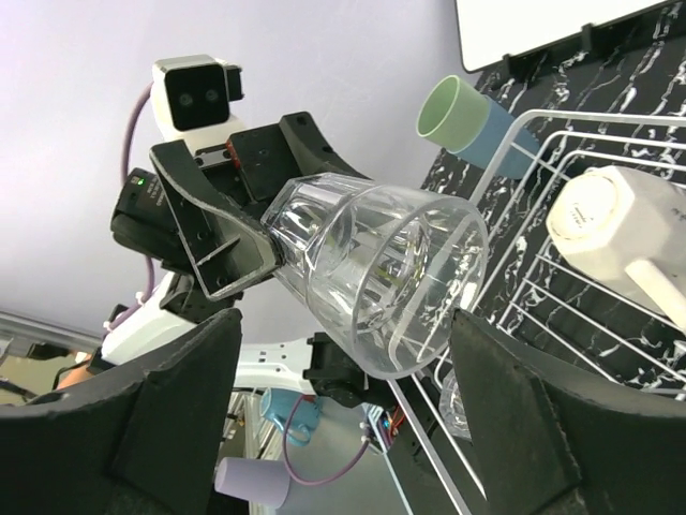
Prompt: From this vantage point, how far off is the surface at (155, 100)?
Response: 27.7 centimetres.

Prompt: Estimate the distance that separates the surface at (155, 100) and the surface at (198, 493).
Response: 25.5 centimetres.

Prompt: From this vantage point, how far off is the surface at (122, 290)?
Response: 75.9 centimetres.

Prompt: Identify whichever of the surface at (542, 38) and the surface at (620, 219) lies farther from the camera.
Response: The surface at (542, 38).

Prompt: Distance from camera: which is greater, the surface at (154, 73) or the surface at (48, 187)?
Response: The surface at (48, 187).

Prompt: What distance is the surface at (198, 493) from the camera at?
Response: 10.7 centimetres.

Prompt: How far is it from the surface at (122, 290) over to the surface at (48, 187)?
Response: 20.7 centimetres.

